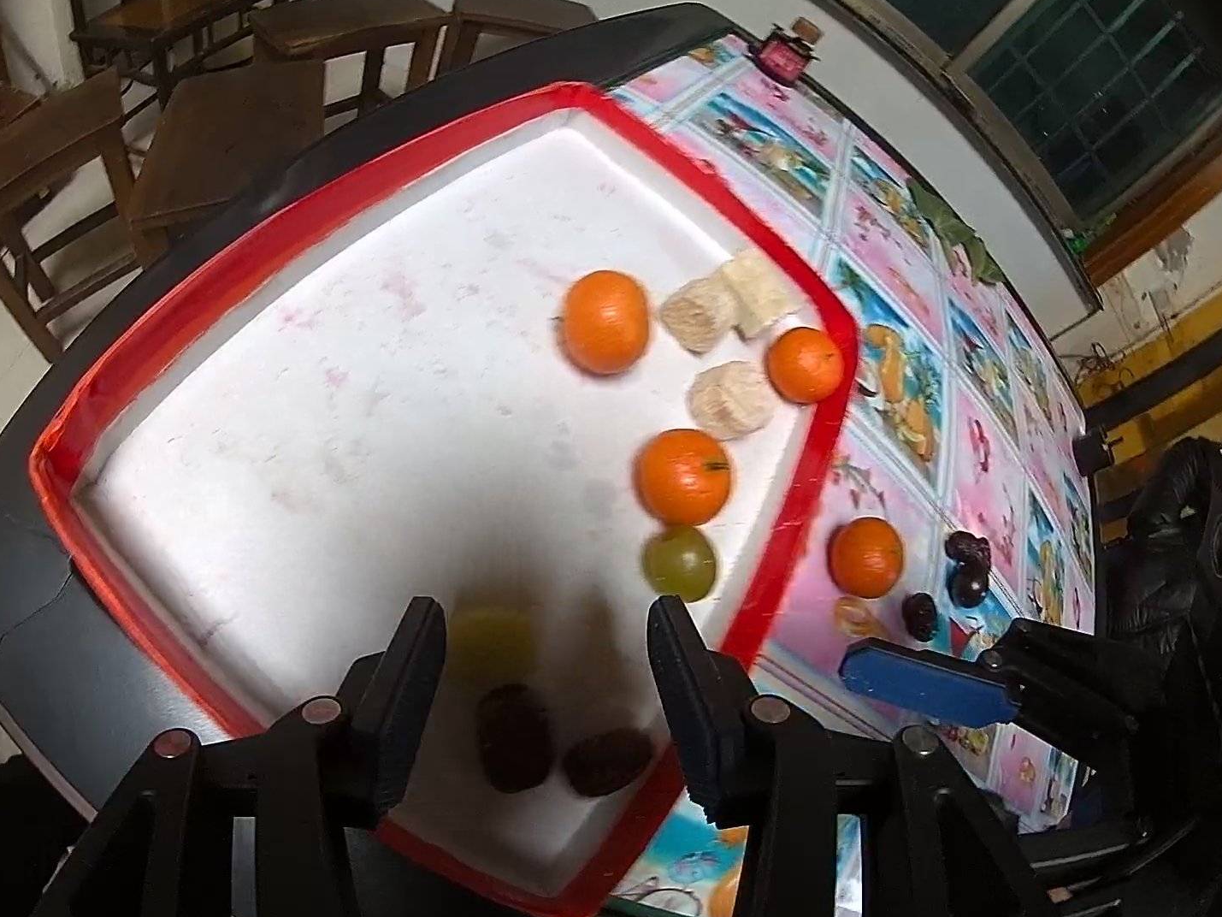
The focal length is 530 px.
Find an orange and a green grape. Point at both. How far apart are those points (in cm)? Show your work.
Orange: at (606, 315), depth ≈ 16.6 cm
Green grape: at (678, 559), depth ≈ 16.3 cm
Difference in the image plane ≈ 8.2 cm
Depth difference = 16.6 - 16.3 = 0.3 cm
Distance = sqrt(difference in the image plane^2 + depth difference^2) = sqrt(8.2^2 + 0.3^2) = 8.2 cm
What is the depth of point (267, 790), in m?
0.056
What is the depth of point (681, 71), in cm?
35.2
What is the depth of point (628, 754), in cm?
14.0
